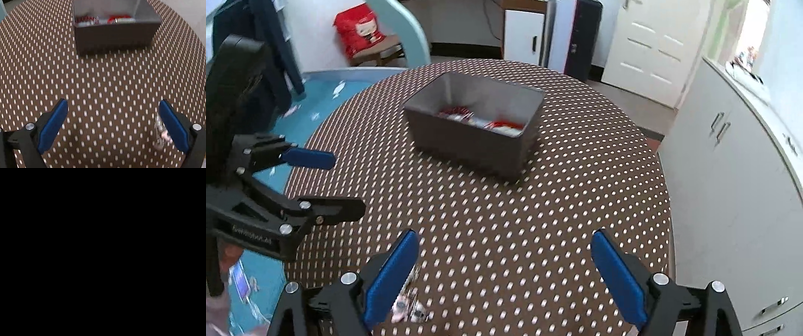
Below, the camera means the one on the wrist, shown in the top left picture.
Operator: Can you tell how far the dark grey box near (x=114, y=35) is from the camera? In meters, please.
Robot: 0.183 m
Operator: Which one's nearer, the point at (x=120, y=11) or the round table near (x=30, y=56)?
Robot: the round table near (x=30, y=56)
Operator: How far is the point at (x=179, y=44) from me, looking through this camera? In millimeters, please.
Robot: 251 mm
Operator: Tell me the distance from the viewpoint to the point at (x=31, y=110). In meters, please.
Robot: 0.168 m
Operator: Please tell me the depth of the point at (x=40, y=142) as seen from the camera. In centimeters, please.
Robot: 6.8 cm
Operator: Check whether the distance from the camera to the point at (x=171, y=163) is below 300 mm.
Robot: yes
